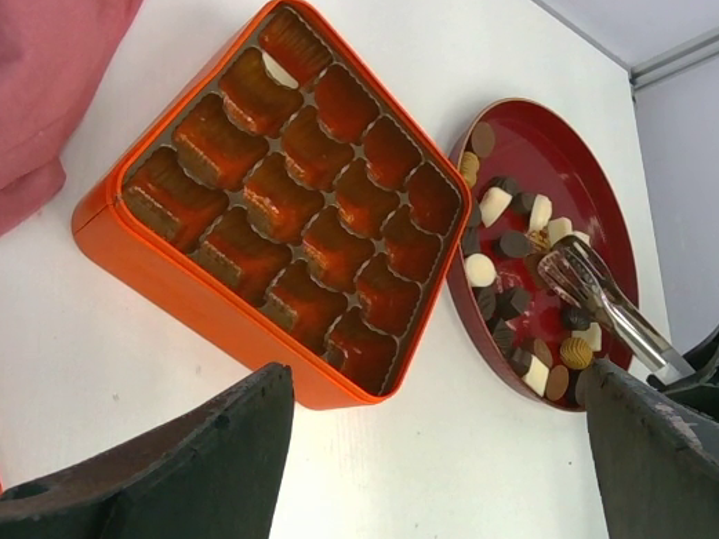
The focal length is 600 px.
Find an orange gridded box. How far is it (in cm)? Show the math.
Pixel: (275, 214)
Endpoints: (171, 104), (418, 334)
Span in pixels = √((418 - 171)² + (334 - 104)²) = 338 px
Physical span ≈ 18.2 cm
Depth = focal length × physical span / span in pixels = 600 × 18.2 / 338 = 32.3 cm
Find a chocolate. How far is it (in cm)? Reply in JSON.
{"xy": [511, 244], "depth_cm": 52.4}
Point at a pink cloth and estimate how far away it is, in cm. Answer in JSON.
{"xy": [7, 31], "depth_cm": 24.2}
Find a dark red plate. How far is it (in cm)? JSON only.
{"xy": [540, 155], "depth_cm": 61.7}
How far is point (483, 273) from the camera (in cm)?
48.5
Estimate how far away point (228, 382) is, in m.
0.33
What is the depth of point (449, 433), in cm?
44.8
